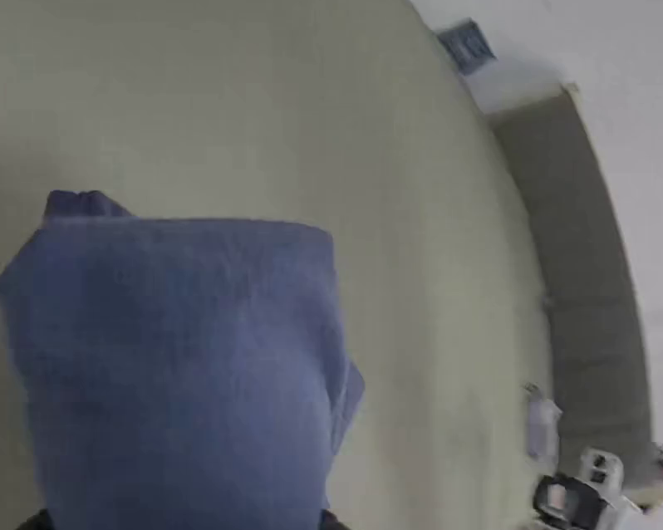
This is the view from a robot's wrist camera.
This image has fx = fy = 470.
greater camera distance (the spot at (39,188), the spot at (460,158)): the spot at (460,158)
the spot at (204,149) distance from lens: 0.238 metres
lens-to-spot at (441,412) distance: 0.472 metres
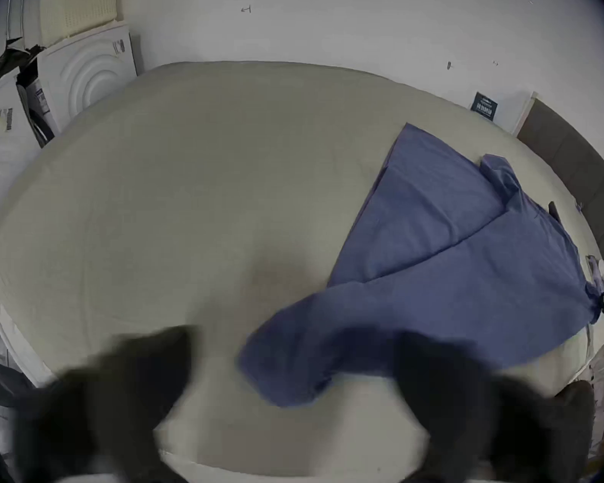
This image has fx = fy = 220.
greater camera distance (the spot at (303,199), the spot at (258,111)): the spot at (258,111)
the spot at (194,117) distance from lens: 0.326 metres
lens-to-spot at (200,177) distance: 0.229 metres
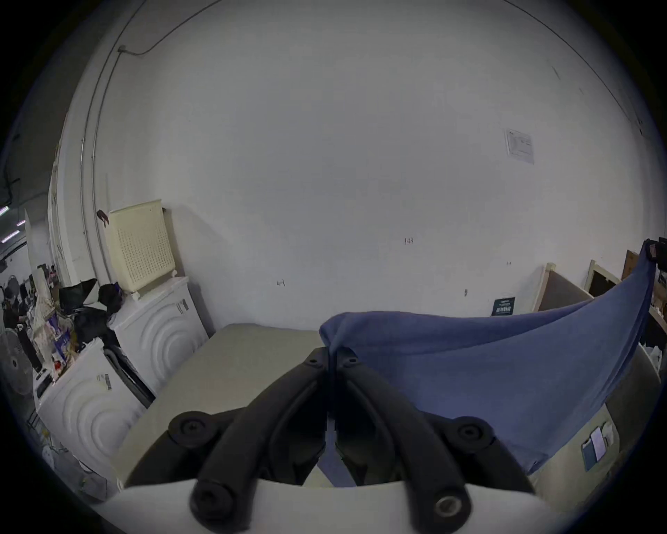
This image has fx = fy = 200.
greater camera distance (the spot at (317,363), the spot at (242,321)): the spot at (242,321)
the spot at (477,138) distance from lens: 0.616 metres
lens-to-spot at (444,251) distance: 0.825 metres
